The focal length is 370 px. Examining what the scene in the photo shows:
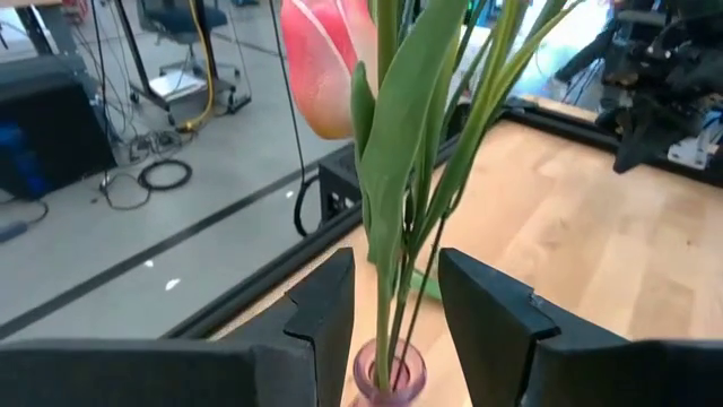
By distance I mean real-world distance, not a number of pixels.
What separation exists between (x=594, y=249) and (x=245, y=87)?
10.117 ft

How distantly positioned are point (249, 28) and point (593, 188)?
426.2cm

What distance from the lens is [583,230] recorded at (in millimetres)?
485

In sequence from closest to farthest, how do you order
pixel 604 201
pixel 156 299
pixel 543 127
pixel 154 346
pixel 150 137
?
pixel 154 346, pixel 604 201, pixel 543 127, pixel 156 299, pixel 150 137

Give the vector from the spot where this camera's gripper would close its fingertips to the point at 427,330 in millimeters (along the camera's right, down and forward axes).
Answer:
(52, 101, 248)

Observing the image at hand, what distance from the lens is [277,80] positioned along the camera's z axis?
127.39 inches

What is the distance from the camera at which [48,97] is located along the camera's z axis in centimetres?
173.1

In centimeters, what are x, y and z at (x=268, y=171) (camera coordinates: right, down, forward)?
(-56.0, -21.0, 213.9)

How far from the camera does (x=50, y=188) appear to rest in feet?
6.236

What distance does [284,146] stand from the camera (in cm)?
237.0

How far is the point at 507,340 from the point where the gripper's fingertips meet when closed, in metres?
0.046

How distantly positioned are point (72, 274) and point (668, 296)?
6.256 feet

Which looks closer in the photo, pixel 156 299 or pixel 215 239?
pixel 156 299

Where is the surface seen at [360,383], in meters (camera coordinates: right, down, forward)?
(-0.002, 0.082, 0.170)

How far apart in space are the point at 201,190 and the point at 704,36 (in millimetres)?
2012

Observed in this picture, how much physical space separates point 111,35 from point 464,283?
356.8 cm

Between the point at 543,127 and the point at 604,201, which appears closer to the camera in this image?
the point at 604,201

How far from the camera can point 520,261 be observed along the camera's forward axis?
436 mm

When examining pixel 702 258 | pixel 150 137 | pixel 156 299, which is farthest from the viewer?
pixel 150 137

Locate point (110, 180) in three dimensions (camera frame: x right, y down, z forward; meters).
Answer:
(-1.410, -0.149, 2.015)

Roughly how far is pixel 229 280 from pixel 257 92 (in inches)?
78.63

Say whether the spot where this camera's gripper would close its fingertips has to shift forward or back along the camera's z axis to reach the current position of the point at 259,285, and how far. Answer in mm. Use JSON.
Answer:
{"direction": "forward", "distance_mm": 271}

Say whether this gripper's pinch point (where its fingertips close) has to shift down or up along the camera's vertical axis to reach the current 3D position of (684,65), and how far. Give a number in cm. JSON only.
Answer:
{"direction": "up", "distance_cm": 17.0}

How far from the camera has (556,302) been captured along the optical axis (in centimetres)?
39.0

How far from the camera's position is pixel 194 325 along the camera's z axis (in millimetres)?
342

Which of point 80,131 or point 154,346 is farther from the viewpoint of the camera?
point 80,131

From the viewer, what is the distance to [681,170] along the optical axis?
0.601m
